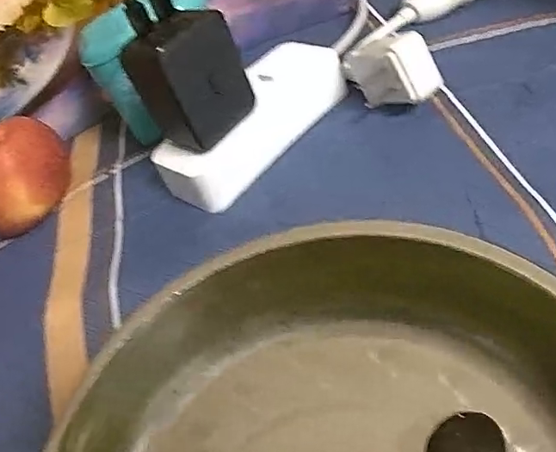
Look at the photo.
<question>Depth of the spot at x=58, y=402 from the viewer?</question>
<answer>The spot at x=58, y=402 sits about 23.2 cm away.</answer>
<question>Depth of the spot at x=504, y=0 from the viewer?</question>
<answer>The spot at x=504, y=0 sits about 36.5 cm away.</answer>
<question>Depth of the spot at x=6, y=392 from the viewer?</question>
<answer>The spot at x=6, y=392 sits about 25.2 cm away.</answer>
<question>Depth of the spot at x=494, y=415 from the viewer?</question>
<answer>The spot at x=494, y=415 sits about 16.2 cm away.</answer>
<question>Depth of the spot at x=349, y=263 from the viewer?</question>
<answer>The spot at x=349, y=263 sits about 20.0 cm away.</answer>
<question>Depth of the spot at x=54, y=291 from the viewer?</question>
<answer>The spot at x=54, y=291 sits about 28.3 cm away.</answer>
